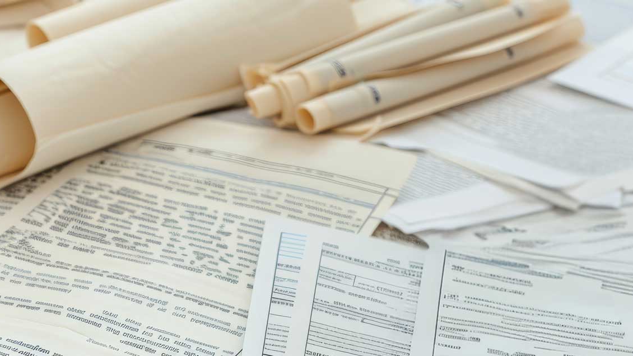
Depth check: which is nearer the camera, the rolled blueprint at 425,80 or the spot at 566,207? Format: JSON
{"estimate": "spot at 566,207"}
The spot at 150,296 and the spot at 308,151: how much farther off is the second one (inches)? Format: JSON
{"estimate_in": 4.3}
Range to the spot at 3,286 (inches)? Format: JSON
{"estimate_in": 20.5}
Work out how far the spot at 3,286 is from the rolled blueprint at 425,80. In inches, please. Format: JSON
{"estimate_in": 11.6}
